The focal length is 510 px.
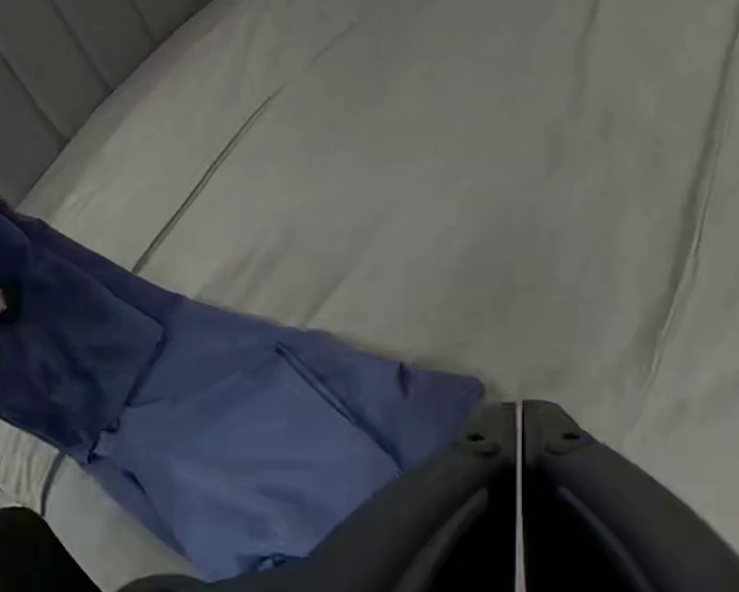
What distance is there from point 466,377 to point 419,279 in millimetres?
87

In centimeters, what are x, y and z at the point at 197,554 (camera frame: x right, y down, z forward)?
(-11.6, 16.3, 29.6)

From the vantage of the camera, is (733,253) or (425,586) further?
(733,253)

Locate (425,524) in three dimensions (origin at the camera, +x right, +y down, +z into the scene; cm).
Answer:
(0.7, 3.5, 7.5)

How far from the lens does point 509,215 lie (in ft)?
1.165

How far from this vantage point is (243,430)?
13.17 inches

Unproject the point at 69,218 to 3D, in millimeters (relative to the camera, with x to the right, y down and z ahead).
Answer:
(-441, -88, 674)

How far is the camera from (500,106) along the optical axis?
0.424 metres

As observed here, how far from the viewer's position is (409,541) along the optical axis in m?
0.071

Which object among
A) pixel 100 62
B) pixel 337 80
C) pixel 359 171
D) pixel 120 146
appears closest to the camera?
pixel 359 171

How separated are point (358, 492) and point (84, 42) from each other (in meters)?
1.025

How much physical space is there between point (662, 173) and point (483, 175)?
13.9 cm

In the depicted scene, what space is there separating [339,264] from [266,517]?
19.4cm

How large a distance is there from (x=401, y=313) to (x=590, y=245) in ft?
0.444

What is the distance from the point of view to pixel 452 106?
45.1 cm

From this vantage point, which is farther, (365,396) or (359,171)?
(359,171)

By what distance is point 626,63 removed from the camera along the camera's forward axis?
390 millimetres

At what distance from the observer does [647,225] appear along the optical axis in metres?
0.300

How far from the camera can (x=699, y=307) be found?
25.8cm

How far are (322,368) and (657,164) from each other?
278 mm

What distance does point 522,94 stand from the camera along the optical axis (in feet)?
1.384

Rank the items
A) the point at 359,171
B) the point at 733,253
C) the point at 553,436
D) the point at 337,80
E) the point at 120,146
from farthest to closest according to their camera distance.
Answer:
the point at 120,146, the point at 337,80, the point at 359,171, the point at 733,253, the point at 553,436

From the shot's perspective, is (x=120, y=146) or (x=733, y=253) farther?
(x=120, y=146)
